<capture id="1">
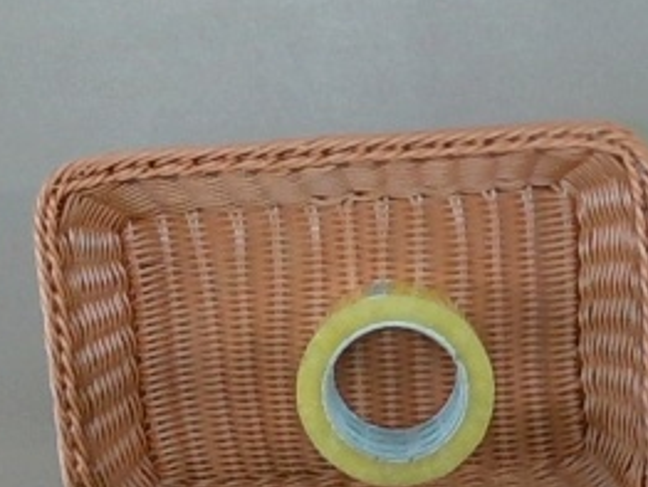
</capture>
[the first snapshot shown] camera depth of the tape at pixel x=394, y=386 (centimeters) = 59.2
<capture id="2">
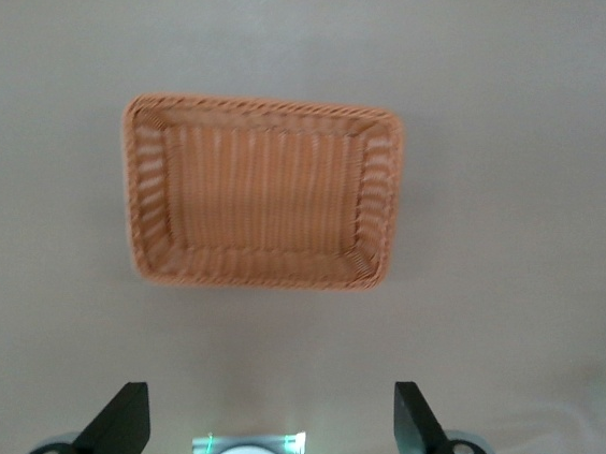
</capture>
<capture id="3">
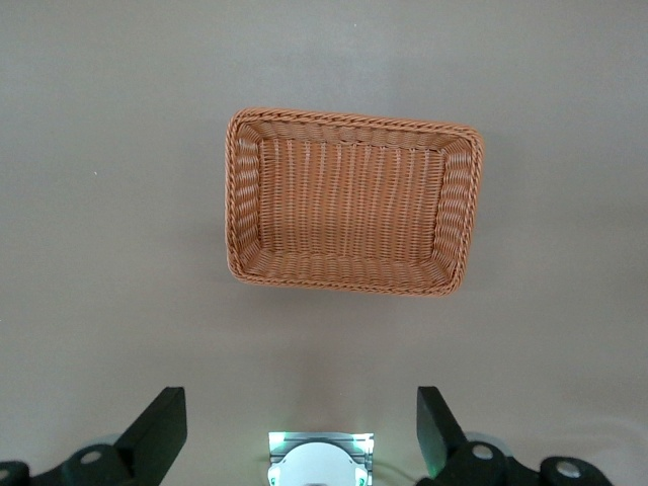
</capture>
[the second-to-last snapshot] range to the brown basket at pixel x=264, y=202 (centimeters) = 59.0
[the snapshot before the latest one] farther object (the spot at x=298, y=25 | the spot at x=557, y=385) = spot at x=557, y=385
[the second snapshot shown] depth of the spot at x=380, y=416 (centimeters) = 71.6
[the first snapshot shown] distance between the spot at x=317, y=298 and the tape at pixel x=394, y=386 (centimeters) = 7.3
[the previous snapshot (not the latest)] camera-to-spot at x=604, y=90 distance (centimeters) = 59.0
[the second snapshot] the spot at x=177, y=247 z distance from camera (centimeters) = 59.5
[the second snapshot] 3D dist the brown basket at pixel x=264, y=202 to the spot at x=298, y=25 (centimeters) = 23.5
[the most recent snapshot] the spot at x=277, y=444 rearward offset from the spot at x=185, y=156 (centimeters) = 14.4
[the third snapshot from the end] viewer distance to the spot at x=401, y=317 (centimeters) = 53.9
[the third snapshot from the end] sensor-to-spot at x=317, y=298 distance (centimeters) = 58.7
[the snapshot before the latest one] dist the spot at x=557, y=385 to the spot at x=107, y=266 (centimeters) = 77.6
